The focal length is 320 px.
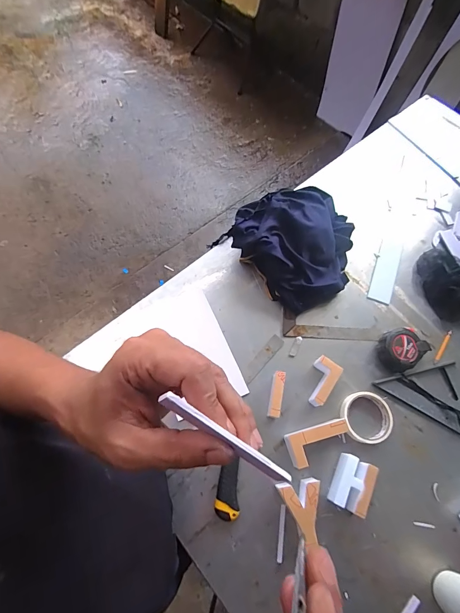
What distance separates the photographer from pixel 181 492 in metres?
0.562

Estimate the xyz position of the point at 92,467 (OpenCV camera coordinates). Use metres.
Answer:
(-0.137, 0.160, 0.319)

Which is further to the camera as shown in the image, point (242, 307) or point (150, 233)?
point (150, 233)

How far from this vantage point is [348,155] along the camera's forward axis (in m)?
0.844

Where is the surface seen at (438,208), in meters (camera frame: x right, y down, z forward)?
(0.522, -0.245, 0.799)

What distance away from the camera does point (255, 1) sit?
1626mm

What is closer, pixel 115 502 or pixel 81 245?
pixel 115 502

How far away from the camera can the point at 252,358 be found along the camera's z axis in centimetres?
65.0

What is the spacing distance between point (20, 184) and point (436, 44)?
84.06 inches

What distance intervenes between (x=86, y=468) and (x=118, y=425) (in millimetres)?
166

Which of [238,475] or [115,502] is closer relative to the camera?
[115,502]

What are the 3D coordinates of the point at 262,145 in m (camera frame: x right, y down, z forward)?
(0.187, -0.937, 1.863)

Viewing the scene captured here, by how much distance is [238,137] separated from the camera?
6.239 feet

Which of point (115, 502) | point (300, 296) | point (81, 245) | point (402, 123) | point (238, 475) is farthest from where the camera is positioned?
point (81, 245)

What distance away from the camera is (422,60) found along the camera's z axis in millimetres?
1432

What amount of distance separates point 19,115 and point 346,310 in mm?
2390

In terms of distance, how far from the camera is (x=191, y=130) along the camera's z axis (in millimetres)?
1907

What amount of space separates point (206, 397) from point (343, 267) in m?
0.616

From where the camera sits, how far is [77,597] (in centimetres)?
23.7

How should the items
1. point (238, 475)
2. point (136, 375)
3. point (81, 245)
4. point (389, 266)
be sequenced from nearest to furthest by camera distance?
point (136, 375)
point (238, 475)
point (389, 266)
point (81, 245)

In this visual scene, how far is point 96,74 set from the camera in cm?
215.9

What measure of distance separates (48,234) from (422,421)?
1.772 m

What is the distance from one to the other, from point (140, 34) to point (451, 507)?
9.784ft
